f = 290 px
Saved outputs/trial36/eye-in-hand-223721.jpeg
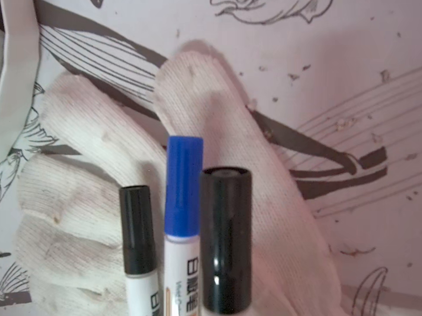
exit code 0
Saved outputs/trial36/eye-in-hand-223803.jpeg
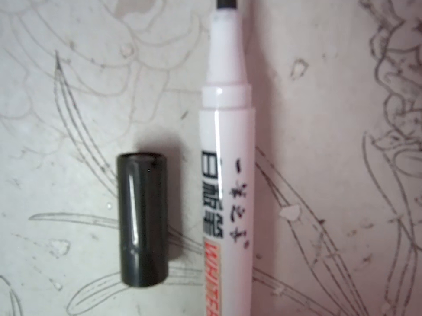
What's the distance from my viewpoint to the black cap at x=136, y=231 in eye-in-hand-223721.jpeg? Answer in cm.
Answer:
That's 12.2 cm.
